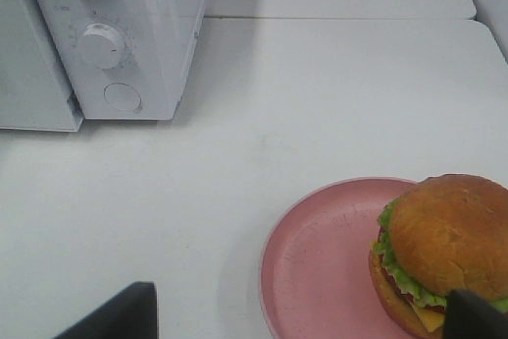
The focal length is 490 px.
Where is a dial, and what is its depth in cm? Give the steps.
Position in the image: (102, 47)
Endpoints: (95, 66), (109, 25)
Size in the image = √((109 - 95)² + (66 - 25)²) = 43 px
Real size ≈ 3.8 cm
Depth = focal length × real size / size in the image = 490 × 3.8 / 43 = 43.3 cm
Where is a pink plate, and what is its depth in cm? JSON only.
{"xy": [329, 322], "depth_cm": 36.7}
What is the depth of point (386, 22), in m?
0.680
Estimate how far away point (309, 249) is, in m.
0.409
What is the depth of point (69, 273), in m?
0.408
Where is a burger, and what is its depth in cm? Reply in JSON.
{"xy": [459, 232], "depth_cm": 29.2}
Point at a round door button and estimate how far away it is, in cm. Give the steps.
Position in the image: (122, 96)
Endpoints: (104, 96), (139, 96)
Size in the image = 139 - 104 = 35 px
Real size ≈ 3.4 cm
Depth = focal length × real size / size in the image = 490 × 3.4 / 35 = 47.6 cm
